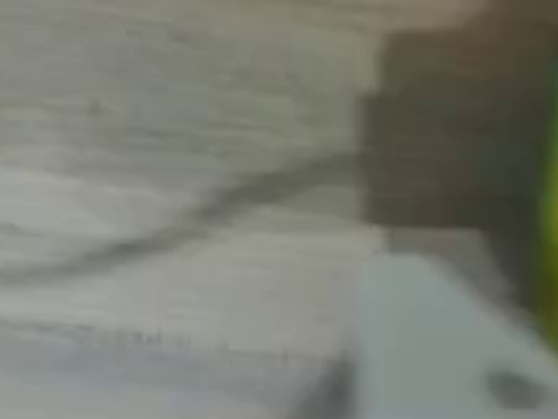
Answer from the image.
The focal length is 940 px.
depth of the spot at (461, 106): 7.0in
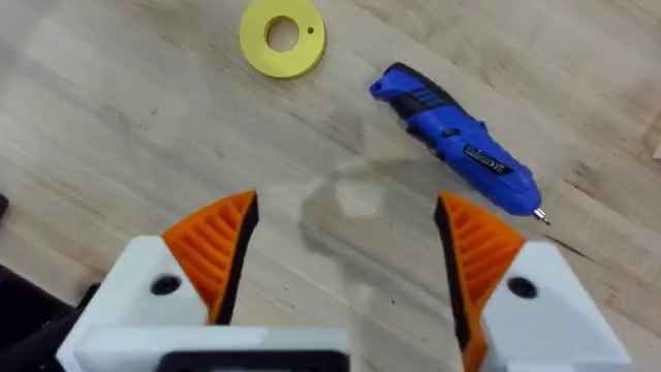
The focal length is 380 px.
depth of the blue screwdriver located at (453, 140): 14.5in
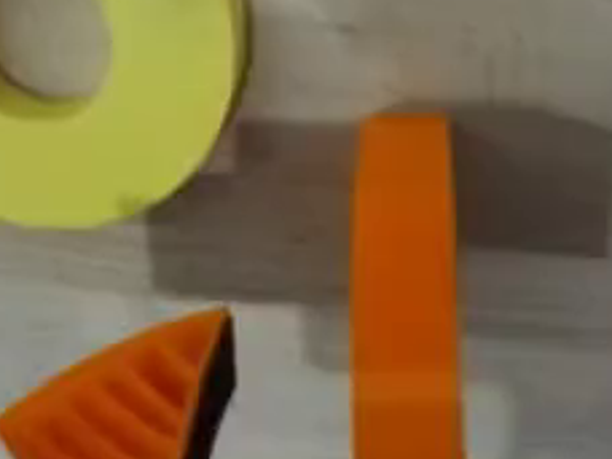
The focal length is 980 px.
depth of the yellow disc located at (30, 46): 9.1in
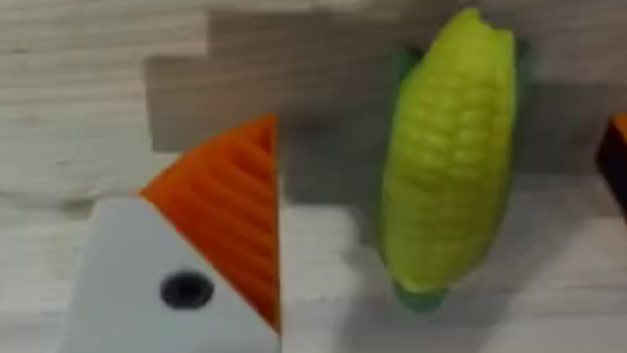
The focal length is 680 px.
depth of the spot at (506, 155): 6.6in
